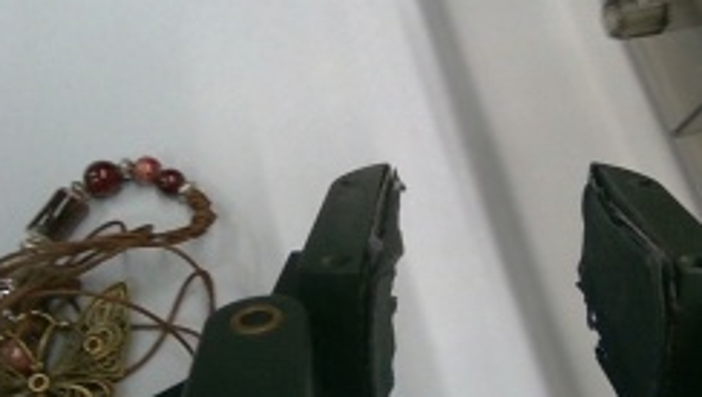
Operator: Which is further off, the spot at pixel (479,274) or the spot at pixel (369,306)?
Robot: The spot at pixel (479,274)
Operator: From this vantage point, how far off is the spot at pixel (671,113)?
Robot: 8.1 inches
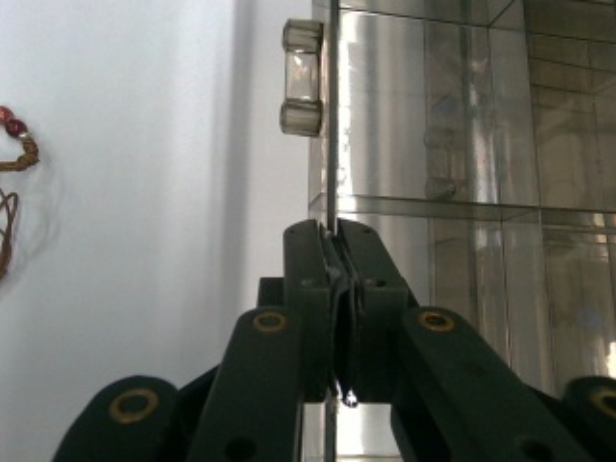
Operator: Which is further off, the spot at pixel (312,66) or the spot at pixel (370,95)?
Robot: The spot at pixel (370,95)
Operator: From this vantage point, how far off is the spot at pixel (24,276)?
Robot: 6.6 inches
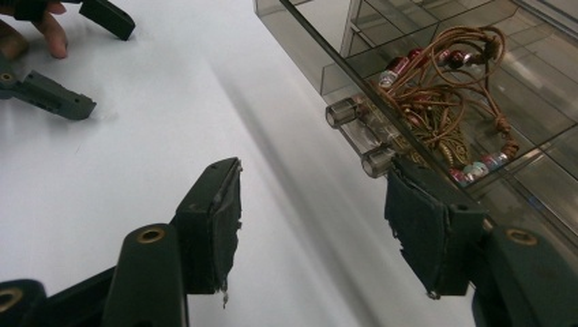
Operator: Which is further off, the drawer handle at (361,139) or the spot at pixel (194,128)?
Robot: The spot at pixel (194,128)
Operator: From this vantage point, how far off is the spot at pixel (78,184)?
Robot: 7.5 inches
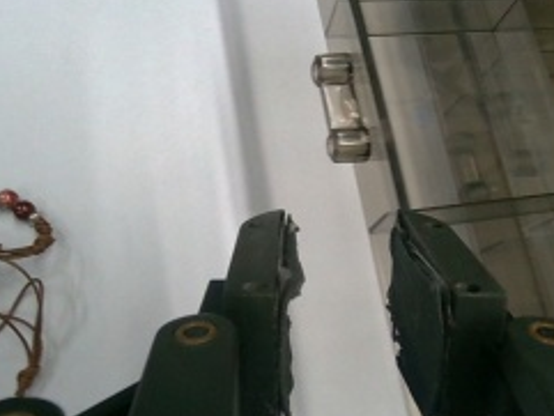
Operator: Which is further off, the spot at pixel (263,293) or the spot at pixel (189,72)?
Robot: The spot at pixel (189,72)
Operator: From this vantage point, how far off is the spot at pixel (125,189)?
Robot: 8.4 inches
